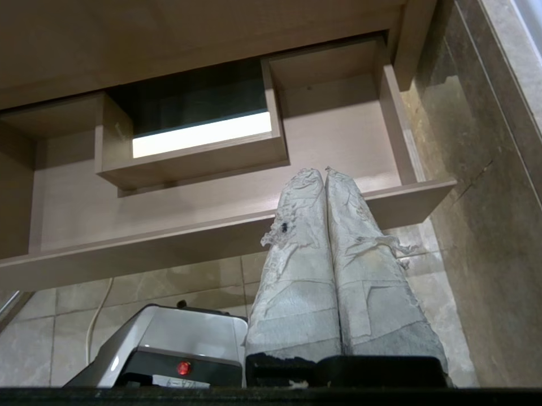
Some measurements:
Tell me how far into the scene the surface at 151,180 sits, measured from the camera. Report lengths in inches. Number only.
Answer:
35.1
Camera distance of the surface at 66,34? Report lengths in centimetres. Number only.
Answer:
66.7
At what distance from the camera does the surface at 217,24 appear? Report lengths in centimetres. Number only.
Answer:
68.6
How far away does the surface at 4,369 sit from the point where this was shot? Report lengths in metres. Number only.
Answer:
1.091
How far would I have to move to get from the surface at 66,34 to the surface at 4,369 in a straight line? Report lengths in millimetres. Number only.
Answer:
982
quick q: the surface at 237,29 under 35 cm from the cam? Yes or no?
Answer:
No.
